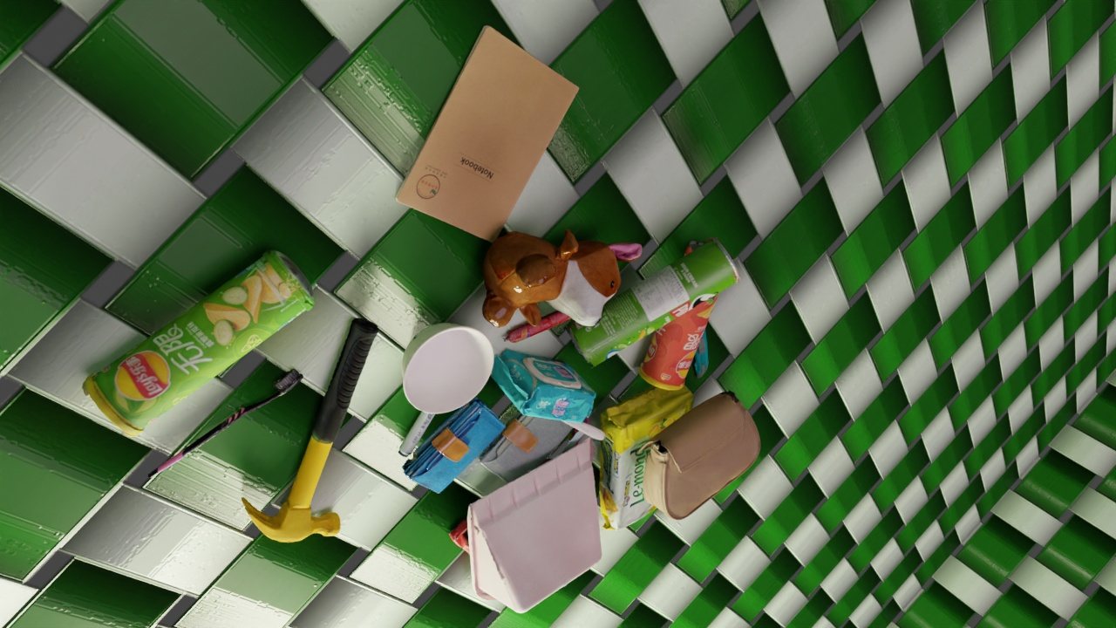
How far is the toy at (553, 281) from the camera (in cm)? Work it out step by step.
Edges: (484, 257), (640, 255)
Real span ≈ 19.2 cm
Span in the image = sqrt((640 - 484)^2 + (257 - 255)^2) = 156 px
Focal length ≈ 800 px
Depth = focal length * real span / span in the image = 800 * 19.2 / 156 = 98.5 cm
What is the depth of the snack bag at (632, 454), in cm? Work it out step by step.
Edges: (656, 388), (606, 529)
Real span ≈ 23.9 cm
Span in the image = sqrt((656 - 606)^2 + (529 - 388)^2) = 150 px
Depth = focal length * real span / span in the image = 800 * 23.9 / 150 = 127.5 cm
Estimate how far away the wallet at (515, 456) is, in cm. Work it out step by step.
Edges: (562, 422), (504, 480)
Real span ≈ 11.7 cm
Span in the image = sqrt((562 - 504)^2 + (480 - 422)^2) = 82 px
Depth = focal length * real span / span in the image = 800 * 11.7 / 82 = 114.1 cm
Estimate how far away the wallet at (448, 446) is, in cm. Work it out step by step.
Edges: (415, 482), (491, 409)
Real span ≈ 13.9 cm
Span in the image = sqrt((491 - 415)^2 + (482 - 409)^2) = 105 px
Depth = focal length * real span / span in the image = 800 * 13.9 / 105 = 105.9 cm
